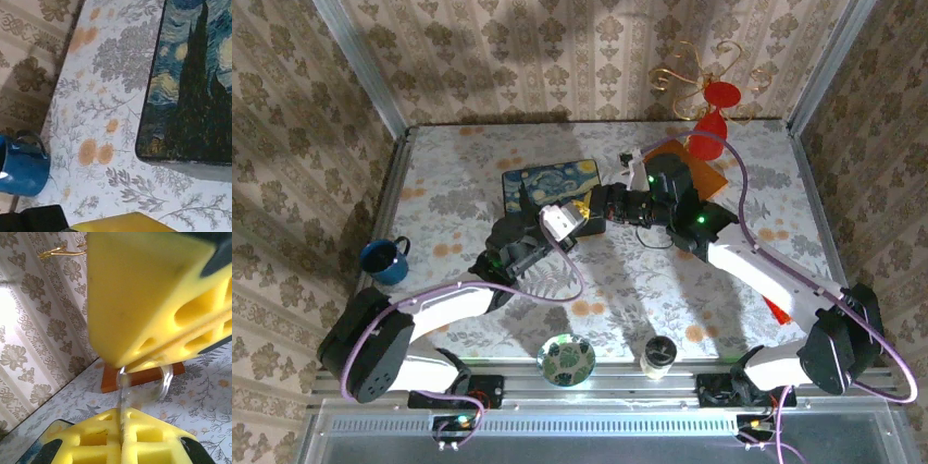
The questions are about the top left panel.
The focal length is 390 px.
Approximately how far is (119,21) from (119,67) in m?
0.081

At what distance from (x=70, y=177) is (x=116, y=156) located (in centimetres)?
9.6

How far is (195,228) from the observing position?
383 millimetres

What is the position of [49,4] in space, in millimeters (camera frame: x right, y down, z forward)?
(-127, -211, 741)

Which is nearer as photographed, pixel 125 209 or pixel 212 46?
pixel 212 46

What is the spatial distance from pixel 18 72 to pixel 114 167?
1.036 ft

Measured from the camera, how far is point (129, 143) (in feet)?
1.612

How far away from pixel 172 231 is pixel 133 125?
14.60 inches

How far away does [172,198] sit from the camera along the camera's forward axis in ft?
1.364

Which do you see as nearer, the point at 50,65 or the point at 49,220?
the point at 49,220

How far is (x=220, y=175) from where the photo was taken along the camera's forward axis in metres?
0.339

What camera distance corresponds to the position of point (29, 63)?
725 millimetres

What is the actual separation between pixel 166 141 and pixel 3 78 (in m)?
0.449

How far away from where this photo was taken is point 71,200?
1.774ft

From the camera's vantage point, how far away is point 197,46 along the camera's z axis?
34.1 cm

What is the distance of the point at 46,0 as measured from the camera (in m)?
0.736

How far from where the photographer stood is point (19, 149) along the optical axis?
56.7 cm

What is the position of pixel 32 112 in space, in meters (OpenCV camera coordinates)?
(-0.163, -0.006, 0.737)

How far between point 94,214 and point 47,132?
201 mm

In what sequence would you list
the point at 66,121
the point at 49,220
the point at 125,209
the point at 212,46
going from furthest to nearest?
the point at 66,121, the point at 125,209, the point at 212,46, the point at 49,220

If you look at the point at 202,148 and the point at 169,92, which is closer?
the point at 202,148

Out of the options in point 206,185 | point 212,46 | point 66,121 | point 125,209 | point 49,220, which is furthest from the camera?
point 66,121

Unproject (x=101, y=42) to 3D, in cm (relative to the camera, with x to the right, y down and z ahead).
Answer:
(-2.5, -11.2, 61.2)
